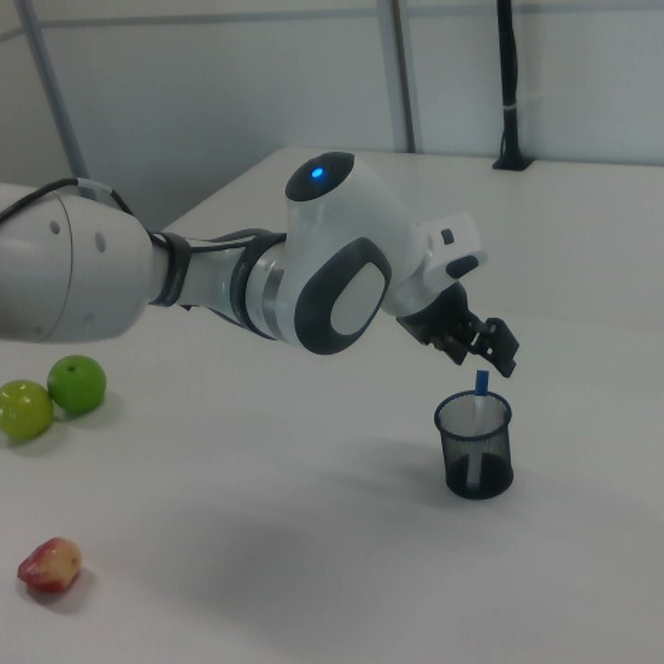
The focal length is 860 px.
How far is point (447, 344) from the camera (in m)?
1.015
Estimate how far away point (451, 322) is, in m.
0.902
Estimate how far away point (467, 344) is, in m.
0.940
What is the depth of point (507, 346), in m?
0.943
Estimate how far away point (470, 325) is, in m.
0.921
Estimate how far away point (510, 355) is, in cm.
93.8
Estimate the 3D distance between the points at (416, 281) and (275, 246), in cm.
14.0
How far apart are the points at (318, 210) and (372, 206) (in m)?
0.052
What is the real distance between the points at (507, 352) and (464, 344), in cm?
4.7
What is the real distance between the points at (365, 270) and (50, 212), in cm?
27.9
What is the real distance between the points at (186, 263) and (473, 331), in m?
0.311
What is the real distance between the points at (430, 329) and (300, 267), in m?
0.196
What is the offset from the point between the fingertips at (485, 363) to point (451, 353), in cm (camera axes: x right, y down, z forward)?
-4.0, -1.2, 0.5
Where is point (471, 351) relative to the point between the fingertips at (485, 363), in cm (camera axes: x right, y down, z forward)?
-2.4, -1.6, -7.2
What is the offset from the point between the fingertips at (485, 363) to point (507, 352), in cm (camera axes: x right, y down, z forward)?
1.5, -1.5, -7.9
